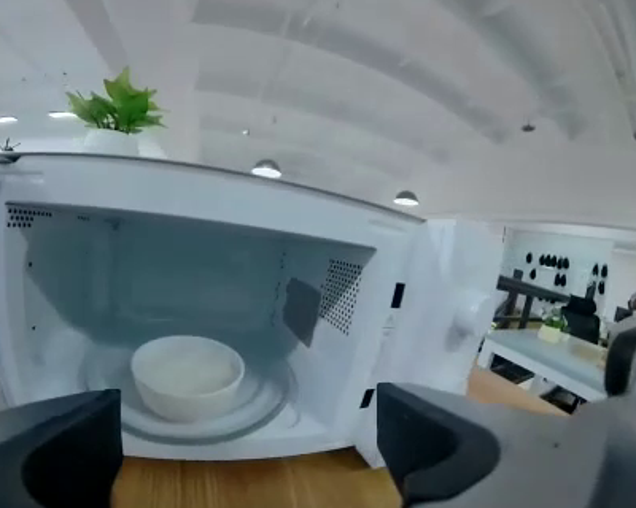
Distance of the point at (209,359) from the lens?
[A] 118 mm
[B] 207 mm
[B] 207 mm

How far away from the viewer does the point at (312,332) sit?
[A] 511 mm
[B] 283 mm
[B] 283 mm

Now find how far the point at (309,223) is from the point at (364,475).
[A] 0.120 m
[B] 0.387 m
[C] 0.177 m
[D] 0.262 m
[D] 0.262 m

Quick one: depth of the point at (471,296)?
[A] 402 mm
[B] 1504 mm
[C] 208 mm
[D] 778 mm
[C] 208 mm

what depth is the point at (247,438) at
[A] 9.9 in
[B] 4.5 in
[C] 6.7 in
[C] 6.7 in

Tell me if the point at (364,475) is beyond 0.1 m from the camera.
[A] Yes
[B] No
[A] Yes

